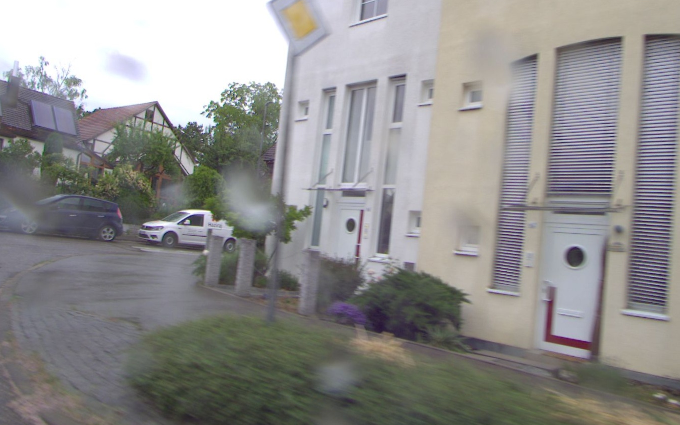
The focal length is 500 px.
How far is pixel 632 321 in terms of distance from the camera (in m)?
7.14

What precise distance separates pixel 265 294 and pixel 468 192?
4615mm

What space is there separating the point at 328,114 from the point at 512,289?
663cm

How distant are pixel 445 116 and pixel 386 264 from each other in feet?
9.80

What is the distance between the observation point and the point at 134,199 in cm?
2372

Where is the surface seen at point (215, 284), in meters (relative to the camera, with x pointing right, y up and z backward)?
(-2.41, -1.35, -9.61)

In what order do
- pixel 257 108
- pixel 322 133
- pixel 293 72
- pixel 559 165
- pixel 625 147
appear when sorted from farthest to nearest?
pixel 257 108
pixel 322 133
pixel 559 165
pixel 625 147
pixel 293 72

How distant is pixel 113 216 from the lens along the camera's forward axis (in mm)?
19647

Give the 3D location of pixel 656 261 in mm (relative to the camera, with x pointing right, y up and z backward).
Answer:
(4596, -684, -7134)

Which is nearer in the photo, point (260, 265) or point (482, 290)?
point (482, 290)

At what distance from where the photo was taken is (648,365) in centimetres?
694

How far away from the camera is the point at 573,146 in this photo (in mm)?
8082

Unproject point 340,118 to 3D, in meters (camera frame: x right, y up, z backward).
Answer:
(0.01, 2.24, -12.28)

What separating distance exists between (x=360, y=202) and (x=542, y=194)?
456 centimetres

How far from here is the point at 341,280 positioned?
29.4 feet

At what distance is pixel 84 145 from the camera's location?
107 feet

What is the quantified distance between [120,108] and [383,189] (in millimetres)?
39151

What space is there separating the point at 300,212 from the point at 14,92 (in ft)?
88.0

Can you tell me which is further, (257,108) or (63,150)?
(257,108)

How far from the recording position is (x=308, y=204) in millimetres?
12682

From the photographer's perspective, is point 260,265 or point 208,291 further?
point 260,265

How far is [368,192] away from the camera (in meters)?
11.4

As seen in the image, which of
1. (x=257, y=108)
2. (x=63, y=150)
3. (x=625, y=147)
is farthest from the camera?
(x=257, y=108)
